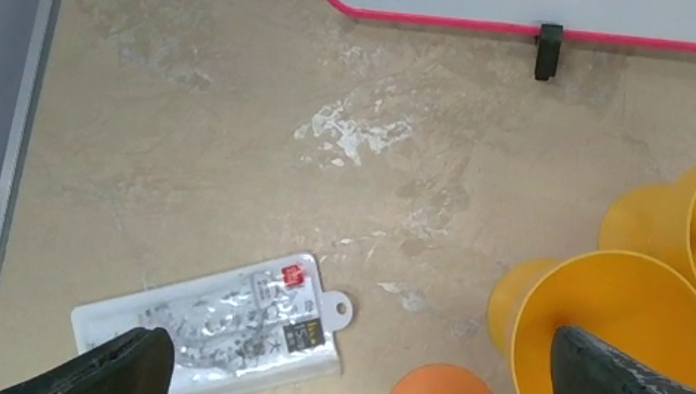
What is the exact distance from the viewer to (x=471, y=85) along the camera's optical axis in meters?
0.42

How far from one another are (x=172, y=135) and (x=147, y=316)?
124 millimetres

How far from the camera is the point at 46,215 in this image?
0.46 m

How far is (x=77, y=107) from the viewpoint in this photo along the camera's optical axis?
0.46m

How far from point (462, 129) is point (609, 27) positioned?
4.26 inches

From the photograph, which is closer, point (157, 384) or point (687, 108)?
point (157, 384)

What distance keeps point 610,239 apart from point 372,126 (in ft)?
0.56

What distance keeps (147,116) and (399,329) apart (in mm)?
227

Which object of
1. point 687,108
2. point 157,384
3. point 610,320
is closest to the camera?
point 157,384

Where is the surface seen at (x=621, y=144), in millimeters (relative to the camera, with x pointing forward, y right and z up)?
(404, 178, 34)

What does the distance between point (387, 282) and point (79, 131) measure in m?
0.24

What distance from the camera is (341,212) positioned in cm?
42.7

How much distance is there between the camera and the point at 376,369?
0.41 metres

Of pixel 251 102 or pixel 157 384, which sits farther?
pixel 251 102

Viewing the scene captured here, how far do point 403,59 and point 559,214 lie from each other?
0.14 meters

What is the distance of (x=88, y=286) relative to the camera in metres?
0.45

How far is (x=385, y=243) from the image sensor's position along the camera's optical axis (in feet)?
1.38

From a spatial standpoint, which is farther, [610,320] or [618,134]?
[618,134]

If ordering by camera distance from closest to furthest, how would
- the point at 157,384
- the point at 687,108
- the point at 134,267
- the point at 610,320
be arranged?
1. the point at 157,384
2. the point at 610,320
3. the point at 687,108
4. the point at 134,267

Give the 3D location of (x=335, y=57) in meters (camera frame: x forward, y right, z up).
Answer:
(0.437, -0.008, 0.094)

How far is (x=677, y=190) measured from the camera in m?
0.26

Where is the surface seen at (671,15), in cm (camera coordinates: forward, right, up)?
(36.4, 18.9, 10.6)

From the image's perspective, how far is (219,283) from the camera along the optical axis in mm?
430
